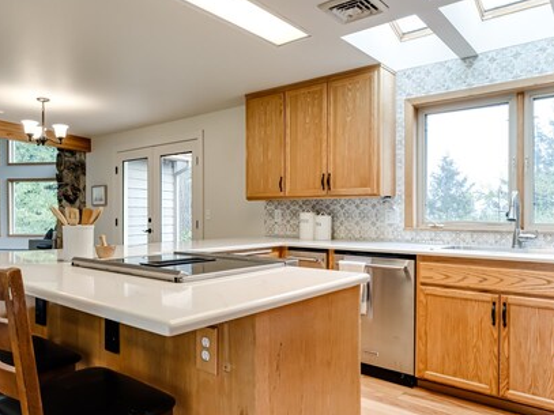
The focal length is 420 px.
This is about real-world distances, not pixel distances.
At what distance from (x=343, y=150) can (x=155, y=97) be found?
2.02 meters

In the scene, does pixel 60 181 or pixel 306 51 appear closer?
pixel 306 51

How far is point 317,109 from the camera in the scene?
12.2 feet

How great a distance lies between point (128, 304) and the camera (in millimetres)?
1030

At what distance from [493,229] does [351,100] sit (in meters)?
1.47

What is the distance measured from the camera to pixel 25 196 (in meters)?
10.2

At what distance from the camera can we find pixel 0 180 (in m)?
10.2

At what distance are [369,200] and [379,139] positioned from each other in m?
0.60

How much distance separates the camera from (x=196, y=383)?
1325 mm

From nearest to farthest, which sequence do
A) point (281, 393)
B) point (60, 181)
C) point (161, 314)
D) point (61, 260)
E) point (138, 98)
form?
point (161, 314) → point (281, 393) → point (61, 260) → point (138, 98) → point (60, 181)

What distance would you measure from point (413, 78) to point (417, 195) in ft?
3.17

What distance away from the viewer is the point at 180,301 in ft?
3.51

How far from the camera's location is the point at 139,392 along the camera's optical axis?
1.24 meters

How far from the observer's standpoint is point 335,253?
320 centimetres

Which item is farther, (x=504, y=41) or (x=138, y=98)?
(x=138, y=98)

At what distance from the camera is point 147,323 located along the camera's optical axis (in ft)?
2.94

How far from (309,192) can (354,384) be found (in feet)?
7.51

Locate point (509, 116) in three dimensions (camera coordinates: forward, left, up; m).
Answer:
(3.24, -1.70, 0.66)

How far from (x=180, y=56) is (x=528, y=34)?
2.45 metres

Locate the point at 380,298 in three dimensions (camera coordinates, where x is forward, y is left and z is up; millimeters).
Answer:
(3000, -716, -642)

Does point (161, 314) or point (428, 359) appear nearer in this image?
point (161, 314)

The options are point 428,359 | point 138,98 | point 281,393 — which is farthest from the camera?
point 138,98

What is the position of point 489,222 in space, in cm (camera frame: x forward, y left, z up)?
(328, -158, -12)
